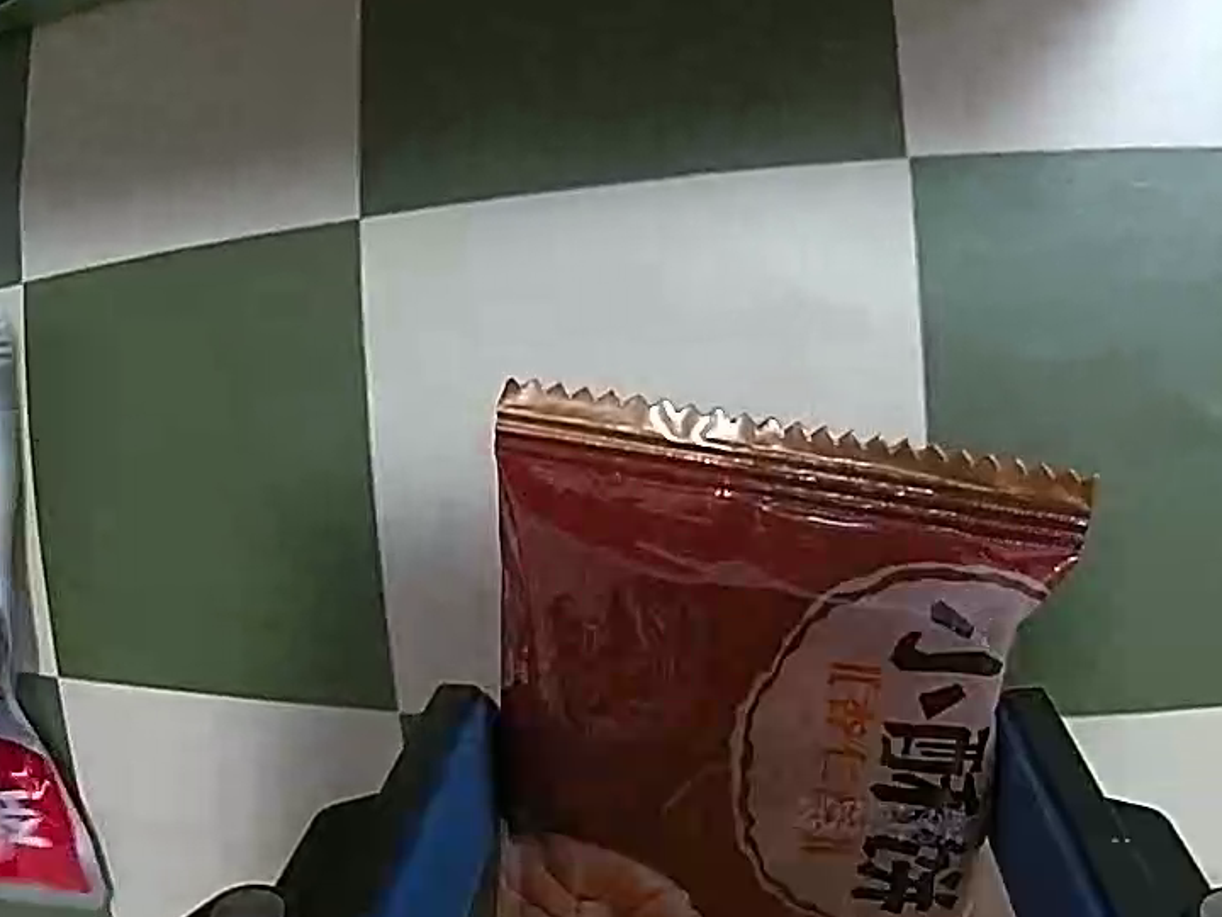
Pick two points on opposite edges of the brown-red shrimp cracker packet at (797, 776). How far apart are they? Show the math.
Actual size ≈ 5.4 cm
Edges: (503, 733), (988, 805)
Size in the image = √((988 - 503)² + (805 - 733)²) = 490 px
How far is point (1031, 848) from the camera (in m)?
0.10
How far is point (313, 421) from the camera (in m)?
0.15
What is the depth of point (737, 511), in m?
0.10
